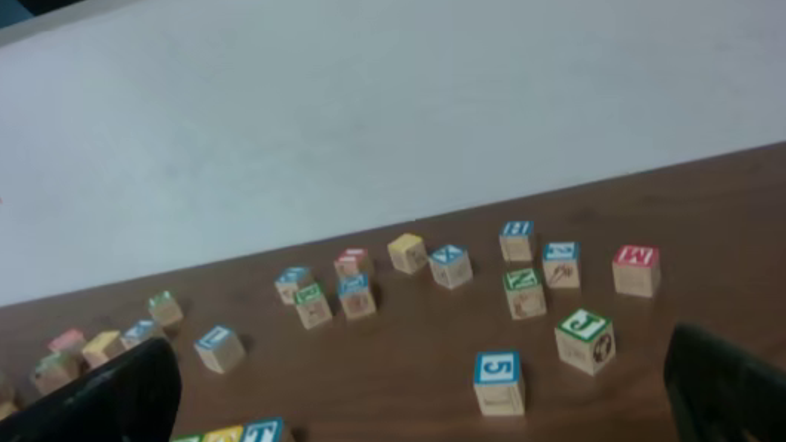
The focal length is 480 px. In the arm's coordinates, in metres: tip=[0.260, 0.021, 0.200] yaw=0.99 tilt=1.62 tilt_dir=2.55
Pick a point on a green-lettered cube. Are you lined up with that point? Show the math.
Green-lettered cube: pixel (585, 330)
Going straight down, the gripper lands: below the picture
Error right in the picture ~ 0.079 m
Error up in the picture ~ 0.211 m
Picture right, in the arm's axes = (cos(yaw), sin(yaw)) = (cos(0.99), sin(0.99)) = (0.549, 0.836)
Picture up, in the arm's axes = (-sin(yaw), cos(yaw)) = (-0.836, 0.549)
Move = error right * picture right + error up * picture up = 0.079 * (0.549, 0.836) + 0.211 * (-0.836, 0.549) = (-0.133, 0.182) m
Target = tip + move = (0.260, 0.021) + (-0.133, 0.182) = (0.127, 0.203) m
Length of the move = sqrt((-0.133)**2 + 0.182**2) = 0.225 m
Lined up (within 0.02 m)? 0.225 >= 0.02, so no
